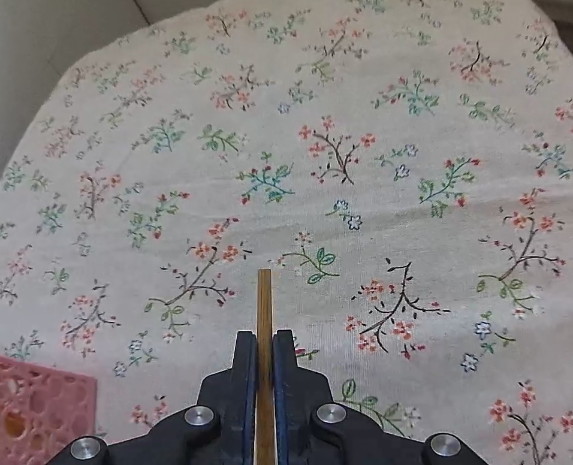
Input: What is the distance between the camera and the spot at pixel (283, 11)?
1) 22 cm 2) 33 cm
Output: 2
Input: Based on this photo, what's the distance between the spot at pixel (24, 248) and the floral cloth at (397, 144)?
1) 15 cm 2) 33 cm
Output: 2
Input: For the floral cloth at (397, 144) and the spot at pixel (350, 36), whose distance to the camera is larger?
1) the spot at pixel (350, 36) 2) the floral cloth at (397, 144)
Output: 1
